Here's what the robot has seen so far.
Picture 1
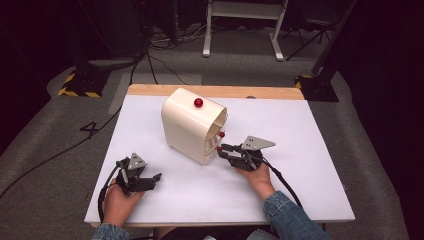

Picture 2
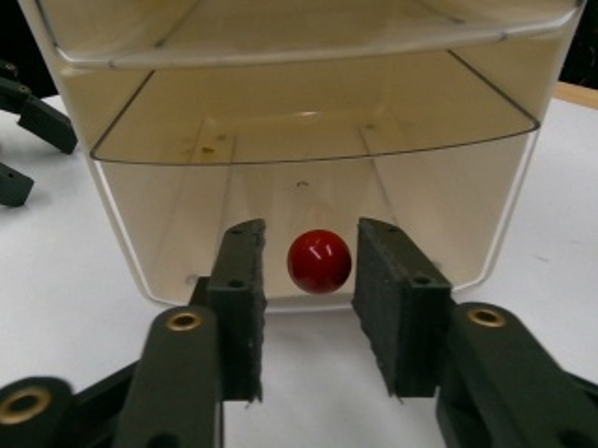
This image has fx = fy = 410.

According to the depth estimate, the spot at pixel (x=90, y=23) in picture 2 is 0.097 m from the camera.
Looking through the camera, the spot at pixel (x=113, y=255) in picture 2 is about 0.198 m away.
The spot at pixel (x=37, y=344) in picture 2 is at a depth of 0.157 m.
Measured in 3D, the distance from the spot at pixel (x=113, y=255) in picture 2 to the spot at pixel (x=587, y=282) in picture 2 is 0.214 m.
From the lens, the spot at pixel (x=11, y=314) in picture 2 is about 0.169 m away.
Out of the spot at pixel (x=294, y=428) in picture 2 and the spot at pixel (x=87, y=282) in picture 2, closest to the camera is the spot at pixel (x=294, y=428) in picture 2.
